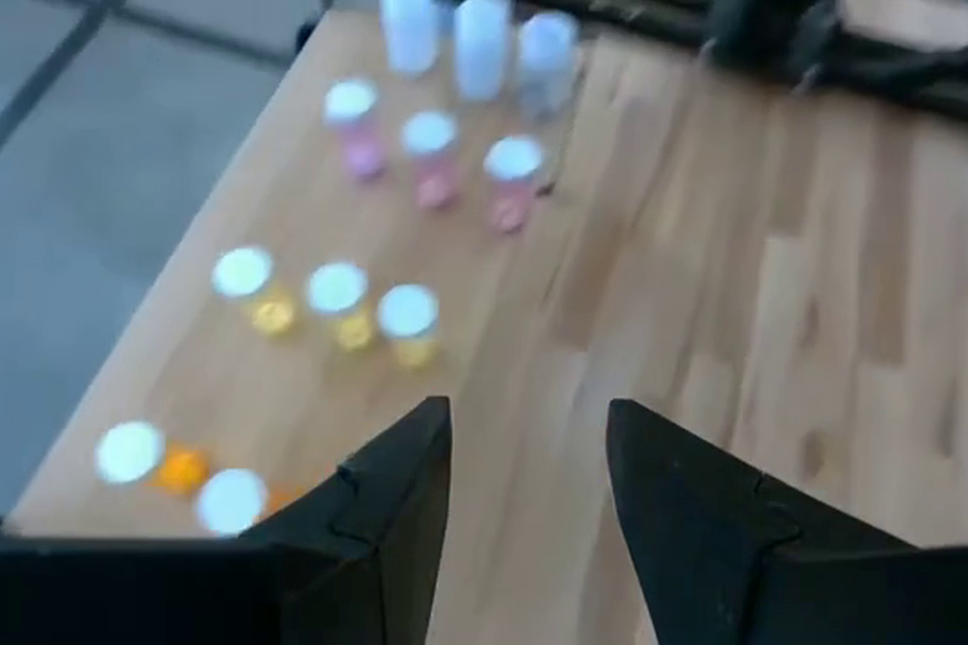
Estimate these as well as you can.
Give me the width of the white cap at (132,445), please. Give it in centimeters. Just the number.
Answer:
2.8
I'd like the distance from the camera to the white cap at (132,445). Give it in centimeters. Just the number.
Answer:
24.8
